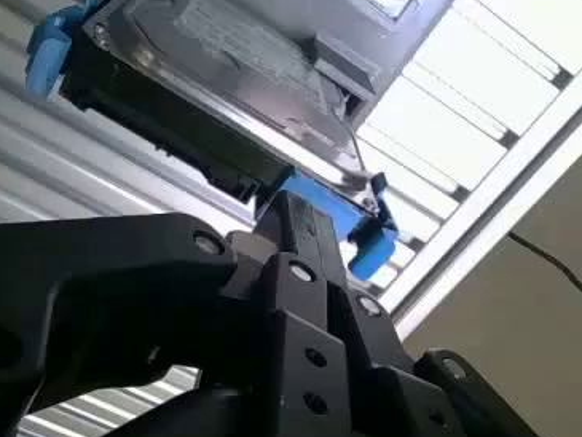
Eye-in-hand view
Would you say the spot at pixel column 241, row 8 or the disk at column 230, row 82 is farther from the camera?
the spot at pixel column 241, row 8
Camera distance of the spot at pixel column 66, row 106?
about 13.0 inches
Give me the depth of the spot at pixel column 345, row 391.
about 3.5 inches
Which has the larger depth value, the spot at pixel column 145, row 115 or the spot at pixel column 169, row 265?
the spot at pixel column 145, row 115
the spot at pixel column 254, row 169 vs the spot at pixel column 440, row 224, which is further away
the spot at pixel column 440, row 224
Find the real distance, not the image one, between the disk at column 230, row 82 and the spot at pixel column 169, row 265.
about 4.2 inches
Measure the spot at pixel column 66, row 106 to the spot at pixel column 345, row 391, straight line.
about 11.2 inches
